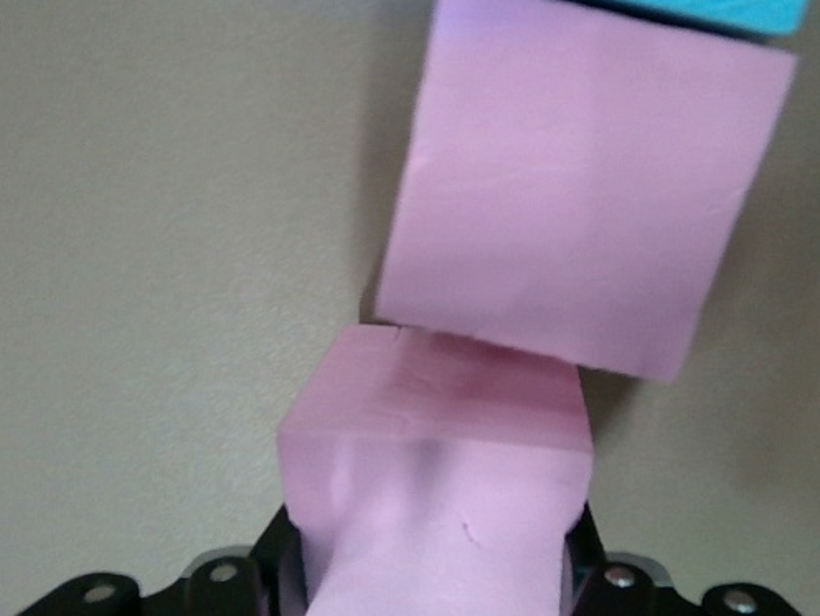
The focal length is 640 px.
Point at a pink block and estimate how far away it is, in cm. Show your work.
Position in the image: (589, 142)
Opposite edges: (539, 353), (620, 15)
Apparent size = √((620 - 539)² + (353 - 15)²) = 348 px
True size ≈ 6.0 cm
Depth = focal length · true size / apparent size = 640 · 6.0 / 348 = 11.0 cm
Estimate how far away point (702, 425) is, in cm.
19.1
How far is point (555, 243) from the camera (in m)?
0.114
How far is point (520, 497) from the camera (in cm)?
12.6
